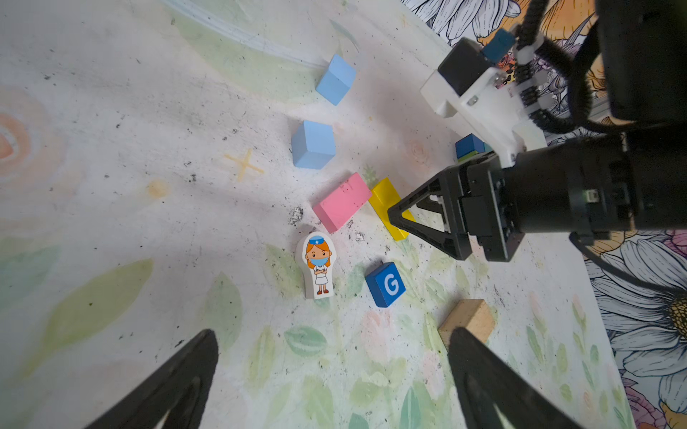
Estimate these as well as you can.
Prompt: In the wrist view, how should the gripper be shifted to sit in line with the light blue cube near (335,84)? Round it. Use a full sentence.
Response: To face the light blue cube near (335,84) head-on, the hand should translate 0 in to the right and 3 in up.

Prompt: is the gripper right of the dark blue cube near (385,283)
Reply YES or NO.
Response: NO

Prompt: Do I correct left or right to get aligned with the pink brick? Use a full sentence.
Response: The lateral correction needed for the pink brick is to the right.

Prompt: Along the gripper's axis, how far is the light blue cube near (335,84) ahead of the jaws? Round it. Use a full sentence.
Response: The gripper's remaining advance to be level with the light blue cube near (335,84) is 9 in.

Prompt: I want to know how far the dark blue cube near (385,283) is from the camera. Round it. Use a full sentence.
Response: The dark blue cube near (385,283) is at a depth of 9 in.

Prompt: How far to go forward till I'm level with the pink brick? Round it. Use a full sentence.
Response: The approach-axis offset between the TCP and the pink brick is 6 in.

